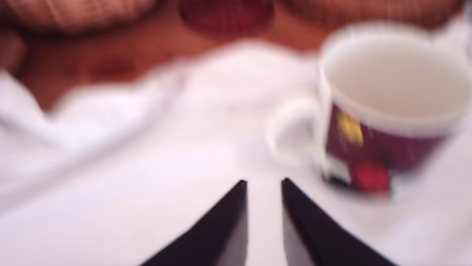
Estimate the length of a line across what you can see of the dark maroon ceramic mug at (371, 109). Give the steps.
Real size ≈ 6.7 cm
Endpoints: (319, 72), (432, 152)
Size in the image = √((432 - 319)² + (152 - 72)²) = 138 px
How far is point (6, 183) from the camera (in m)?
0.230
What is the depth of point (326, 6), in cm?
36.6
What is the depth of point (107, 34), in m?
0.363
